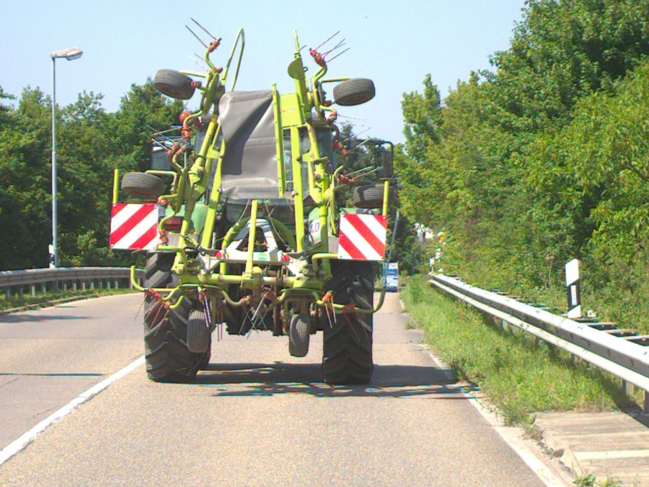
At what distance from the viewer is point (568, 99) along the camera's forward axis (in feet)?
131

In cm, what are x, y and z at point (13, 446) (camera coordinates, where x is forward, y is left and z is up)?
(1554, 219, -142)

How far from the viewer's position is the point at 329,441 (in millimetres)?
16336

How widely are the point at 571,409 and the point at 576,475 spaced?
151 inches

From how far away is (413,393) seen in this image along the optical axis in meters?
21.1

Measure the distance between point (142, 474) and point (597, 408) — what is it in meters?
5.12

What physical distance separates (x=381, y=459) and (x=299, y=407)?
4.22 meters

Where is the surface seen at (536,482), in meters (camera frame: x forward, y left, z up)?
(13.73, -1.31, -1.47)

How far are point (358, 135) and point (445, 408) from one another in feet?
9.21

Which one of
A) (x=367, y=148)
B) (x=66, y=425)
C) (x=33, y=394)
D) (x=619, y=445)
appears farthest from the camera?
(x=367, y=148)

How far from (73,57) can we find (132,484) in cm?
4491

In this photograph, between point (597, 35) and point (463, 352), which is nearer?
point (463, 352)

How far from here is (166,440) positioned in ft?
53.5

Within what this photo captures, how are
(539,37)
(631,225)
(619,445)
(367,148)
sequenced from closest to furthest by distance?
(619,445)
(367,148)
(631,225)
(539,37)

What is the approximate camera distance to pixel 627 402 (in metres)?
17.8

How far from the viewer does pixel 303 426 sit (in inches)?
689

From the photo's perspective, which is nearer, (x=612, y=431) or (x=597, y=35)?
(x=612, y=431)

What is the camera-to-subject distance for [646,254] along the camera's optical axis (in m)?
31.9

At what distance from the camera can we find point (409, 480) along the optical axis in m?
13.9

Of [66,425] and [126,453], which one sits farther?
[66,425]

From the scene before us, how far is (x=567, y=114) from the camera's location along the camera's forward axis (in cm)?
4059

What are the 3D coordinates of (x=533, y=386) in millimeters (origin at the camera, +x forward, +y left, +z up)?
(20141, -1902, -1292)

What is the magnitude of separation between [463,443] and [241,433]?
1771 millimetres
